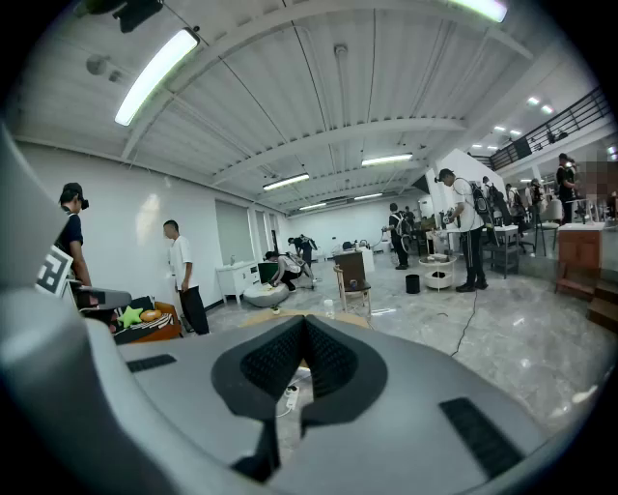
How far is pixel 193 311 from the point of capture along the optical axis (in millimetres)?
1333

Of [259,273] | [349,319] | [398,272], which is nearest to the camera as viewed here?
[349,319]

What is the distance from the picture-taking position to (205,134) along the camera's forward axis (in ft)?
5.120

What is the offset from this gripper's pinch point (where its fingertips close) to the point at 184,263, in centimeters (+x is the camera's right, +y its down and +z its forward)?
(-138.0, 17.6, 125.1)

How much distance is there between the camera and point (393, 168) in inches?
134.92

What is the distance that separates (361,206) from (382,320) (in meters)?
4.135

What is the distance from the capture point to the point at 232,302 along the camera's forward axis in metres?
2.847

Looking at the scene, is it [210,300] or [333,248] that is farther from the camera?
[333,248]

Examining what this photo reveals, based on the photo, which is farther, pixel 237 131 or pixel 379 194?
pixel 379 194

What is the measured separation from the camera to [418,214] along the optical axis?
4.586 meters

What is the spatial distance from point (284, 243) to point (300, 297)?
2.841 m

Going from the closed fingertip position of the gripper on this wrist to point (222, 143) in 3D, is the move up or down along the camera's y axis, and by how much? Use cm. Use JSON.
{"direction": "up", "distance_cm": 164.6}

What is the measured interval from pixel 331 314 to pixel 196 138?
9.266 feet

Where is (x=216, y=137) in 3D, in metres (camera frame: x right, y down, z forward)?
(-1.348, -1.588, 1.678)

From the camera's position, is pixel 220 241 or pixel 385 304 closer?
pixel 385 304

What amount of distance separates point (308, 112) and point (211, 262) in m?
3.245

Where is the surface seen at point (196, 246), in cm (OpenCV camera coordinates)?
(-216.8, 5.2, 245.1)

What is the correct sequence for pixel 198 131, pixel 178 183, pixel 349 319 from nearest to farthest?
pixel 349 319
pixel 198 131
pixel 178 183

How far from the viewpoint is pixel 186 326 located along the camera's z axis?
1.607 metres

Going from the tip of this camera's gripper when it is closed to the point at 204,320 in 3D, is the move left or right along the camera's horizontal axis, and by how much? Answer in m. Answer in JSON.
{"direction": "left", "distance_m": 1.224}

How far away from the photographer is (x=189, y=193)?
2382mm

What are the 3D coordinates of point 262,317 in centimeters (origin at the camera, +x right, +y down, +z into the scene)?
(-39.4, 65.8, 117.2)

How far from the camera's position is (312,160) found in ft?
9.821

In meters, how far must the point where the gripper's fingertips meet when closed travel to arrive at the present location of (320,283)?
3.379

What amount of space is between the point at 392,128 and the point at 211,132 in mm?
2782

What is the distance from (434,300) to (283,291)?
8.118 ft

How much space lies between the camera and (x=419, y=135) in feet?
6.980
